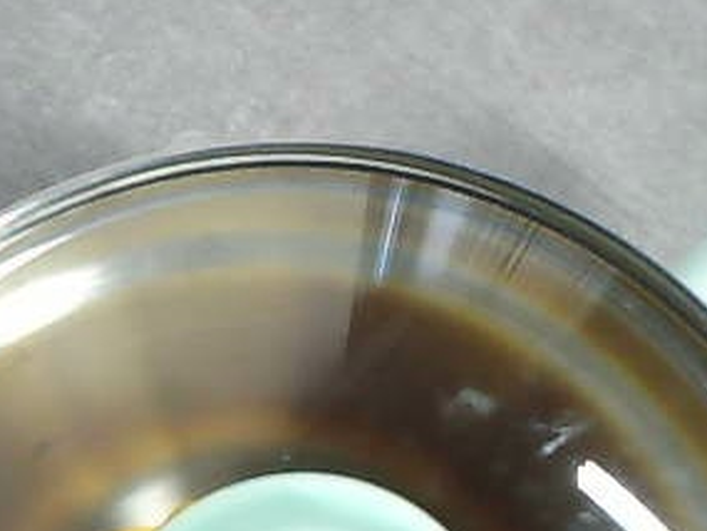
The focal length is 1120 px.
the spot at pixel (576, 232) depth from viewpoint (mm) = 179
depth of the spot at pixel (231, 207) (mm) = 176
Euclidean the spot at pixel (653, 321)–the spot at pixel (231, 207) (mm) = 67
